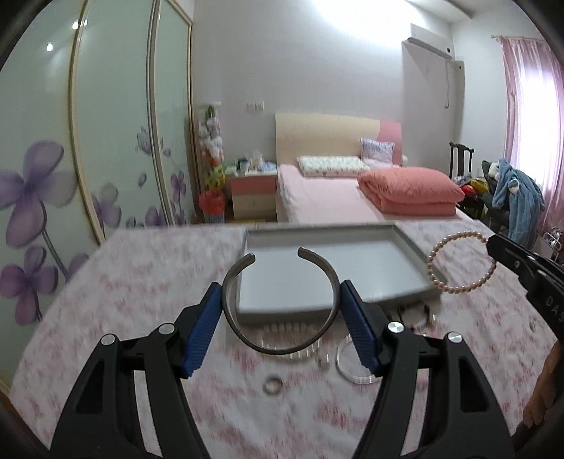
### Estimate depth: the folded pink quilt located at (411,192). I need it in cm. Reply in plain English.
From where the picture was taken, the folded pink quilt located at (411,192) is about 117.1 cm away.

### Which object has the greater depth, point (269,321) or the shallow grey tray located at (410,246)? Reply in plain English.
Of the pair point (269,321) and the shallow grey tray located at (410,246), the one farther out is the shallow grey tray located at (410,246).

### How far is the shallow grey tray located at (410,246) located from the folded pink quilt located at (411,192), in cm? Reply in plain English.
The direct distance between the shallow grey tray located at (410,246) and the folded pink quilt located at (411,192) works out to 99.7 cm.

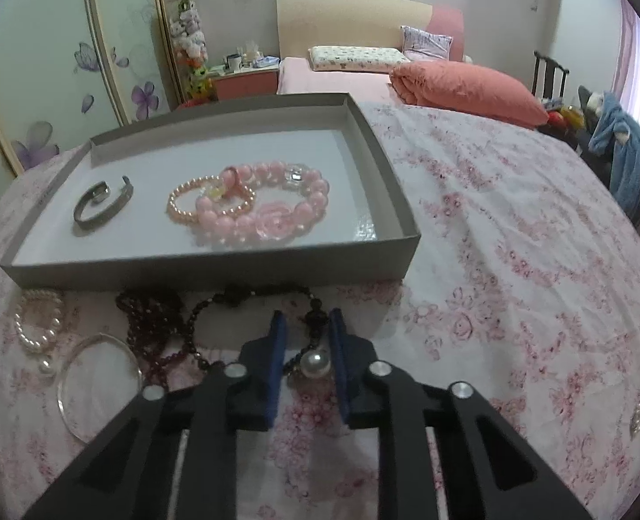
### Estimate depth: the grey cardboard tray located at (202,269). I need it in cm. Reply in plain English.
From where the picture was taken, the grey cardboard tray located at (202,269) is about 12.1 cm away.

### Which object has the greater depth, point (265,231) or point (170,334)? Reply in plain English.
Of the pair point (265,231) and point (170,334), the one farther out is point (265,231).

### How far is the large white pearl located at (315,363) located from the grey cardboard tray located at (202,269), in cm? Reply in plain English.
The direct distance between the large white pearl located at (315,363) and the grey cardboard tray located at (202,269) works out to 6.8 cm.

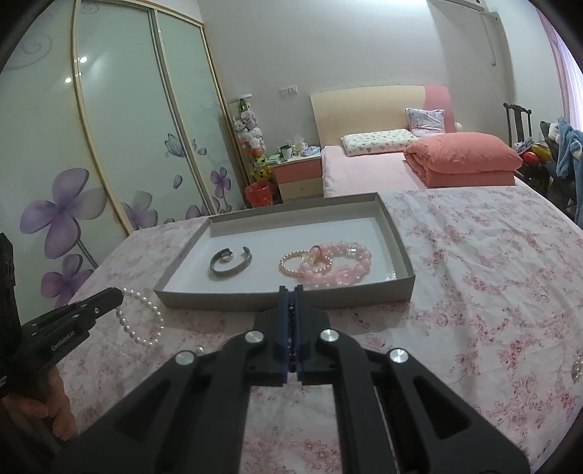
### Estimate depth: point (244,279). I need it in cm. Reply in plain English.
From where the picture was taken, point (244,279) is about 30.1 cm away.

### Which object has the greater depth, the tray located at (267,300) or point (324,407)? Reply in plain English.
Of the pair the tray located at (267,300) and point (324,407), the one farther out is the tray located at (267,300).

### How far is the tray located at (267,300) located from point (198,168), in cm? Reply in plain English.
The direct distance between the tray located at (267,300) and point (198,168) works out to 160.6 cm.

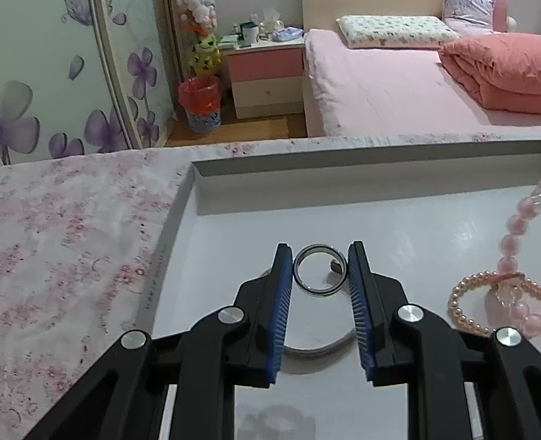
### Estimate depth: the pink floral cloth located at (48,251). I need it in cm. Reply in plain English.
From where the picture was taken, the pink floral cloth located at (48,251) is about 24.1 cm away.

### Which object has the greater depth, the bed located at (400,82) or the white tray located at (237,171)? Reply in plain English.
Of the pair the bed located at (400,82) and the white tray located at (237,171), the one farther out is the bed.

### How far is point (512,55) located from the pink floral cloth located at (48,251), in cm? Reply in plain English.
The direct distance between point (512,55) and the pink floral cloth located at (48,251) works out to 132.5 cm.

